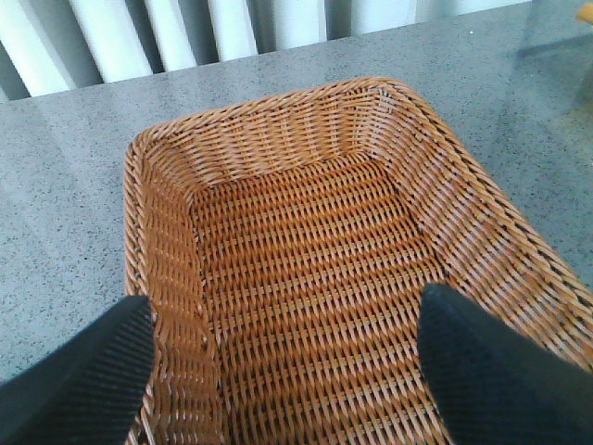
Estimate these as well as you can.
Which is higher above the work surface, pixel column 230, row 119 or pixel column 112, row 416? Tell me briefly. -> It's pixel column 112, row 416.
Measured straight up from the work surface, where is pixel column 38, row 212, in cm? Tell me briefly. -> It's 0.0 cm up.
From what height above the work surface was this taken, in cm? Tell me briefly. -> It's 28.8 cm up.
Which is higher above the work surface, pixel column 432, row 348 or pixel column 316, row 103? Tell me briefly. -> Pixel column 432, row 348 is higher.
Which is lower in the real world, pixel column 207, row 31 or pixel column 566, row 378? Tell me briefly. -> Pixel column 207, row 31 is lower.
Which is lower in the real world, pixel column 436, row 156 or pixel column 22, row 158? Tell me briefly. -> It's pixel column 22, row 158.
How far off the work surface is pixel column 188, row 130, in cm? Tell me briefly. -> Its height is 6.1 cm.
